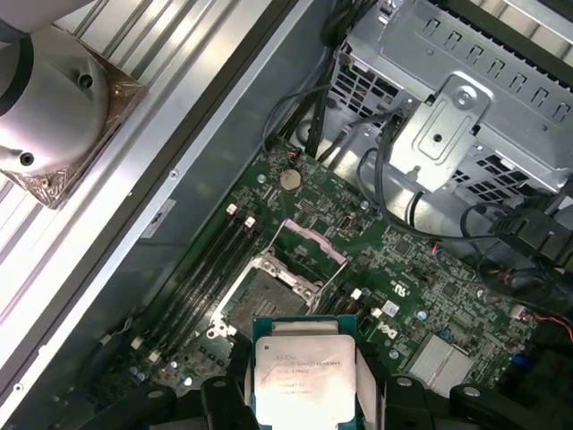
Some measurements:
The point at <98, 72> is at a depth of 353 millimeters.
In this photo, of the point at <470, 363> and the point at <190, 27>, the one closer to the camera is the point at <470, 363>.
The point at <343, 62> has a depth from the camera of 280 millimeters.
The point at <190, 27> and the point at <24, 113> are 187 millimeters apart.
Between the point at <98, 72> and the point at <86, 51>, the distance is 22 millimeters.
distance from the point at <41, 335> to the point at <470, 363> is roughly 330 millimeters
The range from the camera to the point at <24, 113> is 287 millimeters.
